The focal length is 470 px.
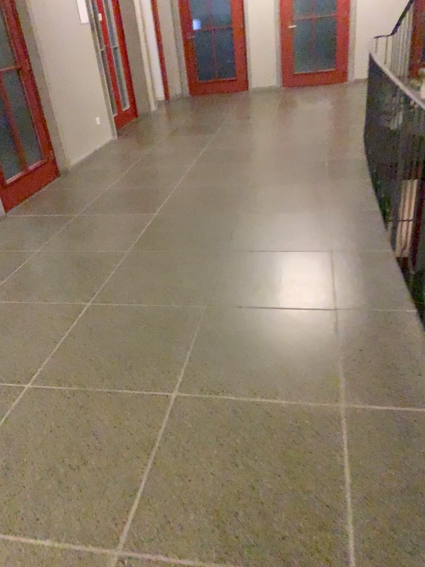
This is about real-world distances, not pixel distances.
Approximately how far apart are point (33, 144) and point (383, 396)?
3.97 m

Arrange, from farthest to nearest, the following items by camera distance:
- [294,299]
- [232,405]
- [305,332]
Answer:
[294,299] → [305,332] → [232,405]

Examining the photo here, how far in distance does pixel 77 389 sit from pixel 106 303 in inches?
28.2

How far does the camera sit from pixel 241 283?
2.74 meters

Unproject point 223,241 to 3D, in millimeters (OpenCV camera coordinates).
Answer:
(83, -248, 3250)

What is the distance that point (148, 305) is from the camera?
2633mm

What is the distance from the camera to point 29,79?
4383 mm

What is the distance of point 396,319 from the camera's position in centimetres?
228

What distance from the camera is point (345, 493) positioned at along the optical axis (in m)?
1.51

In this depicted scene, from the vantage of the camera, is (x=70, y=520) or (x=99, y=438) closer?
(x=70, y=520)

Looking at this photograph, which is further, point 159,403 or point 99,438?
point 159,403

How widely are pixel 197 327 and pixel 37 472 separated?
39.2 inches

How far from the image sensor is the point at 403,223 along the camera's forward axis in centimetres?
284

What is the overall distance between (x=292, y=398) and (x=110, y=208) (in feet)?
8.89

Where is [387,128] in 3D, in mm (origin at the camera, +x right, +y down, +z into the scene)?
(1092, -924, 2924)

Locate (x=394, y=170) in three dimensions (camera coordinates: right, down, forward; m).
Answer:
(1.14, -0.66, 2.93)

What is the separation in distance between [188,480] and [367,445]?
64cm

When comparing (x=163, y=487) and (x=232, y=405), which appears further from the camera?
(x=232, y=405)

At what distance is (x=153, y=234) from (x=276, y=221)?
3.01ft

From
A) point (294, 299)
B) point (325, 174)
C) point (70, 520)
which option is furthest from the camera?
point (325, 174)

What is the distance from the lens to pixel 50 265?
10.5 ft

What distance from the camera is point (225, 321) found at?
7.97 feet

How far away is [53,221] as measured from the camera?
3955 mm
